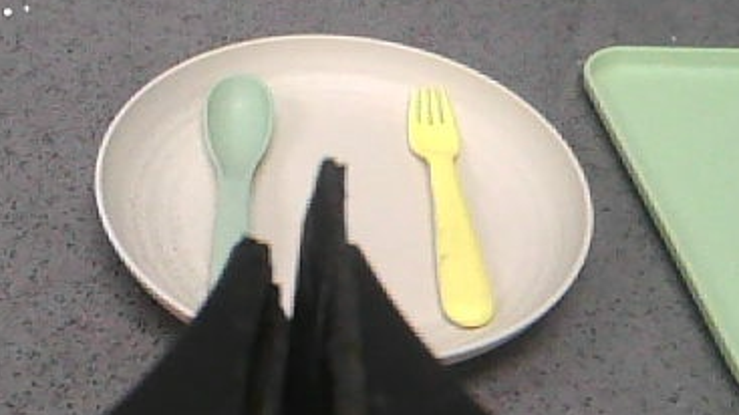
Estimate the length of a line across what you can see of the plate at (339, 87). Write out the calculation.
True size: about 22.4 cm
Edges: (98, 149), (590, 228)
Size in pixels = sqrt((590 - 98)^2 + (228 - 149)^2) = 498 px
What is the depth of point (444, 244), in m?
0.44
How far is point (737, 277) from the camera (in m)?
0.46
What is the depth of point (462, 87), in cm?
52.6
